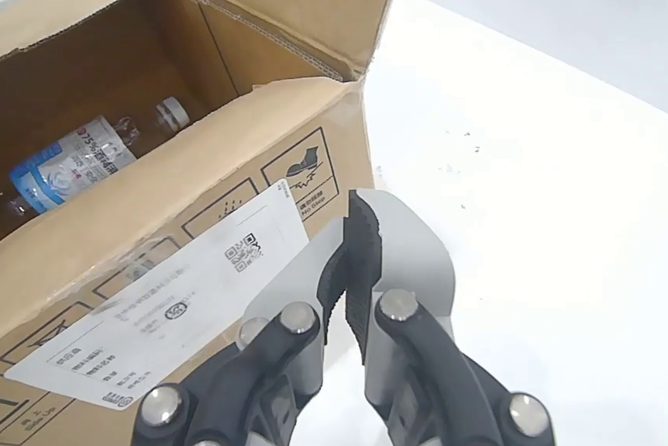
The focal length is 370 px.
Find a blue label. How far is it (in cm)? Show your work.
Position in the image: (73, 161)
Edges: (21, 196), (118, 137)
Size in pixels = √((118 - 21)² + (196 - 137)²) = 114 px
Real size ≈ 8.4 cm
Distance from the camera = focal length · real size / size in pixels = 370 · 8.4 / 114 = 27.3 cm
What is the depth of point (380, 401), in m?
0.092
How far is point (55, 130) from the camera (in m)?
0.308
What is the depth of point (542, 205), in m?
0.299
